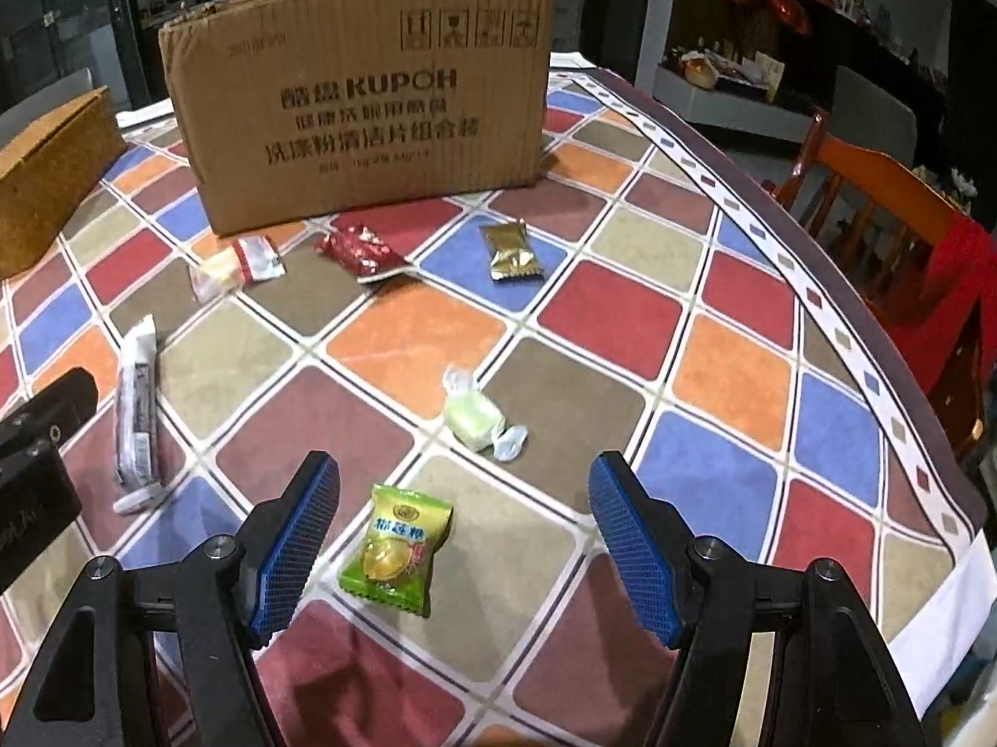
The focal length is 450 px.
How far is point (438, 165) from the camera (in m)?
0.280
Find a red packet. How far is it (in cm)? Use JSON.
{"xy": [357, 249], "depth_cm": 23.5}
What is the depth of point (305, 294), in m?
0.237
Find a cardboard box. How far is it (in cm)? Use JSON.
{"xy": [317, 98], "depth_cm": 22.1}
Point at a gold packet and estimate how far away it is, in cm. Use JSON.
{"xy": [512, 256], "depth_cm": 24.5}
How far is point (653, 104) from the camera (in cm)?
46.6
